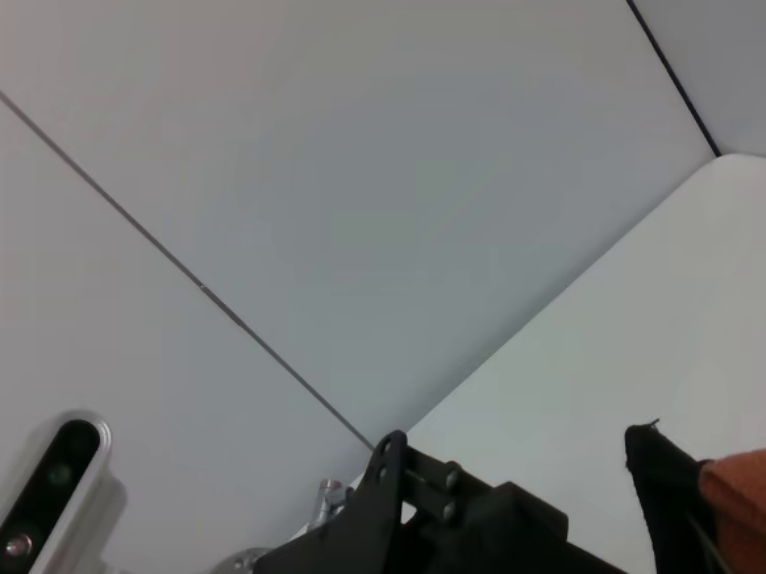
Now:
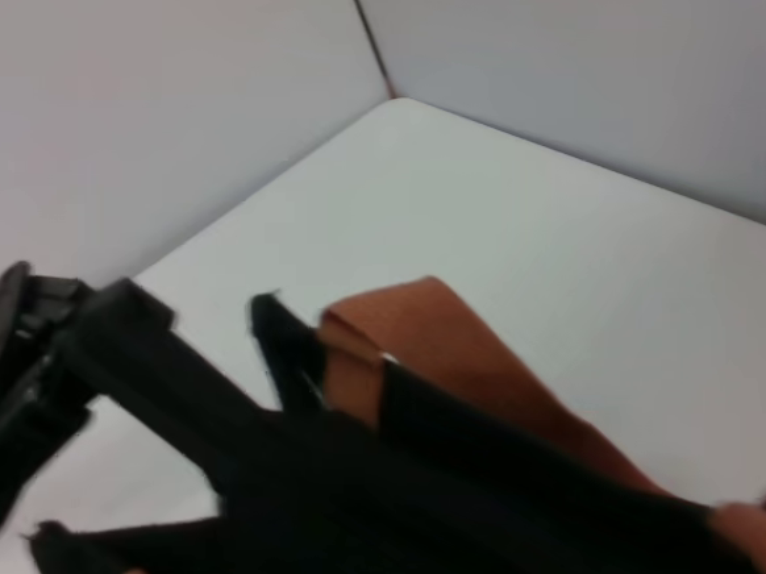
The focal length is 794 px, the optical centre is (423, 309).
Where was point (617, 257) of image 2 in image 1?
out of view
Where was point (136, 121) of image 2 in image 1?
[476, 220]
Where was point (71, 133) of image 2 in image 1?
[421, 240]
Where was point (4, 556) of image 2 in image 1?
out of view
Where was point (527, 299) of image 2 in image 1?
out of view
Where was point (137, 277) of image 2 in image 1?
[486, 368]
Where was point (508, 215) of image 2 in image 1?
out of view
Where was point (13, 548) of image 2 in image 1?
out of view
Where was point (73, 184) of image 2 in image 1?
[425, 287]
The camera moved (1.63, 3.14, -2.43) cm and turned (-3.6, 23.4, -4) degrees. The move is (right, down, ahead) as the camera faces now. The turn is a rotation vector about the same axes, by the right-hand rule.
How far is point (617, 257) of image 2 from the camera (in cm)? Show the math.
Same point in image 1: out of view, so can't triangulate
Estimated depth ≈ 52.5 cm
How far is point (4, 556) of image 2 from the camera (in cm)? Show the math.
Same point in image 1: out of view, so can't triangulate
Estimated depth ≈ 52.5 cm
